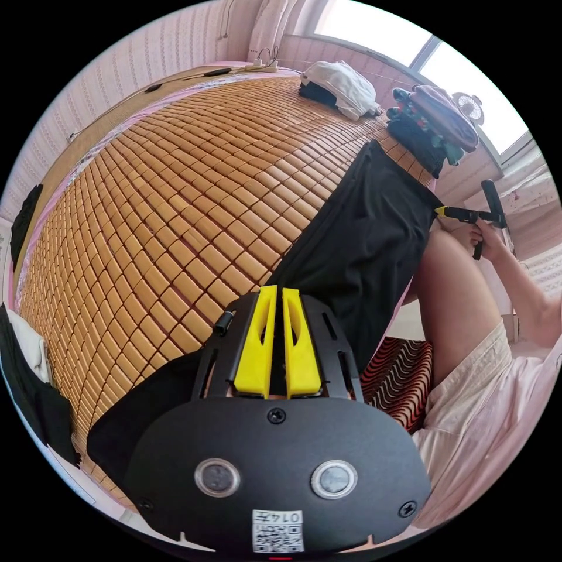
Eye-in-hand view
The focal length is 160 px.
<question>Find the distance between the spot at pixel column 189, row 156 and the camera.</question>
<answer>246 mm</answer>
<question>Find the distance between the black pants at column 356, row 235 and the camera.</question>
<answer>243 mm</answer>
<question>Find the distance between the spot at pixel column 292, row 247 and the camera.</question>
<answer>232 mm</answer>
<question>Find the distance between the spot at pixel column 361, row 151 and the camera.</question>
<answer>311 mm</answer>
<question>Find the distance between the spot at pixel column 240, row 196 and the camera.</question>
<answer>239 mm</answer>
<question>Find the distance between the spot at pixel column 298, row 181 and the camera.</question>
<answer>261 mm</answer>
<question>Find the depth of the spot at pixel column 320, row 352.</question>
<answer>73 mm</answer>
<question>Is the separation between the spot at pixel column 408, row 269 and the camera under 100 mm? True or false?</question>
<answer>false</answer>
